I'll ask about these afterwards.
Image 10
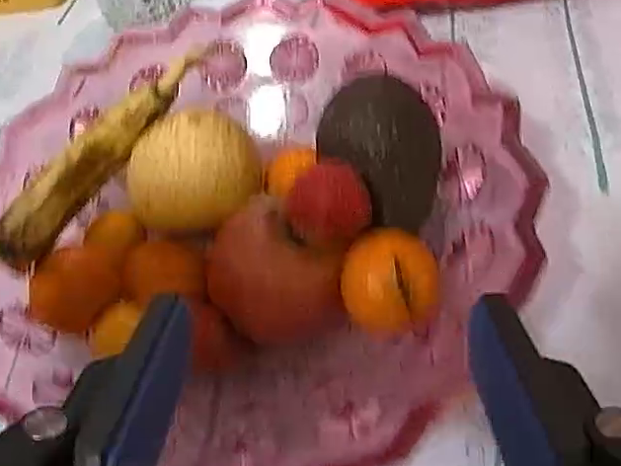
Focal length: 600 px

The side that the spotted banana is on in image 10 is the left.
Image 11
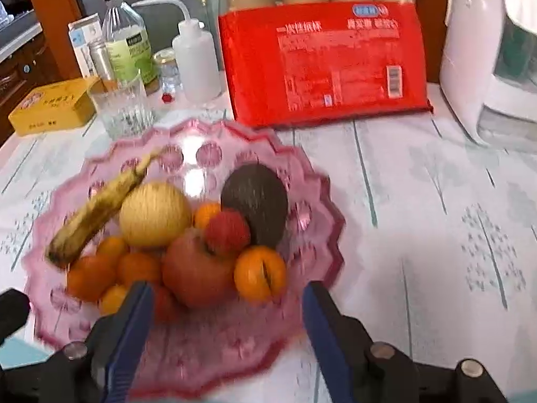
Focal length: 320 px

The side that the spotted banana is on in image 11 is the left.
